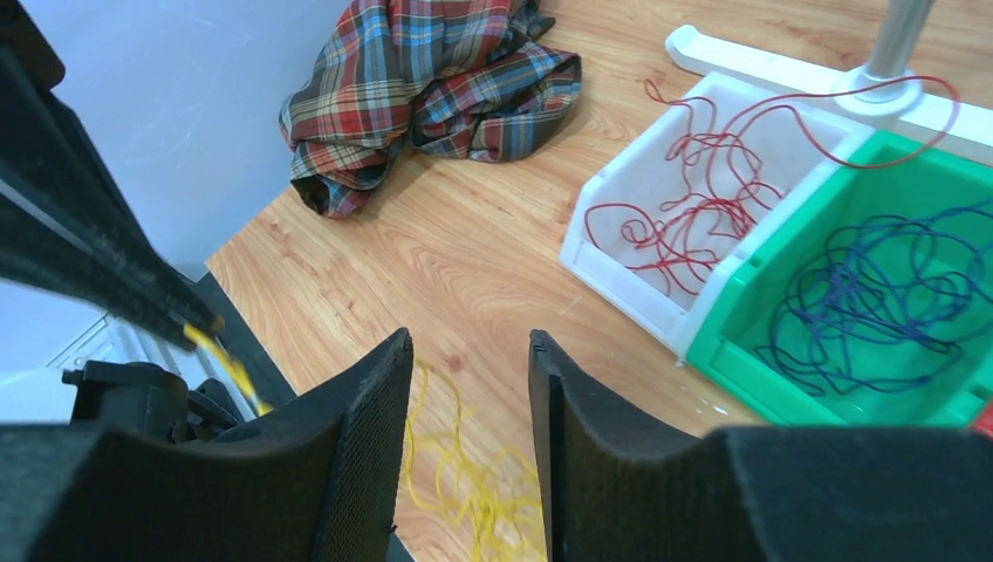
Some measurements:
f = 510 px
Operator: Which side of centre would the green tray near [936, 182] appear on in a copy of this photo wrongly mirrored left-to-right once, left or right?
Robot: Left
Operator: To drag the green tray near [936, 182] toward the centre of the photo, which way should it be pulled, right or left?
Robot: Left
